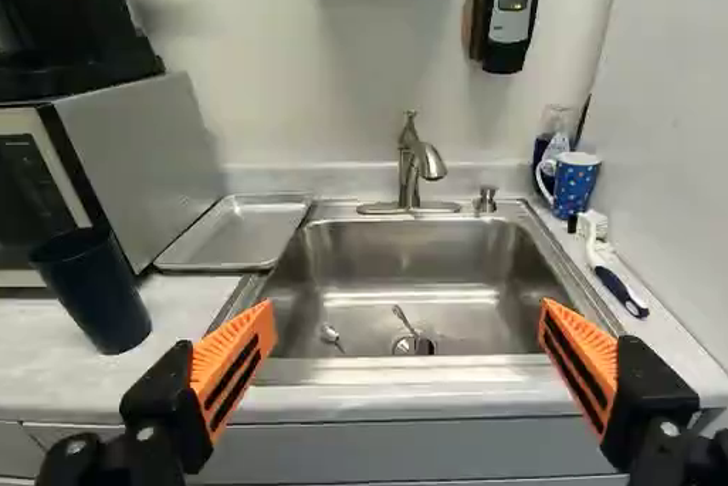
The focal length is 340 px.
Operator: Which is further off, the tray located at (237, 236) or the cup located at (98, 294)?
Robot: The tray.
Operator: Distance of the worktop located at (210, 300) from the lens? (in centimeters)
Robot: 58.2 centimeters.
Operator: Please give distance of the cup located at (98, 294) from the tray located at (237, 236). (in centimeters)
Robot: 32.9 centimeters.
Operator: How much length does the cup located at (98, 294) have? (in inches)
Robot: 7.3 inches.
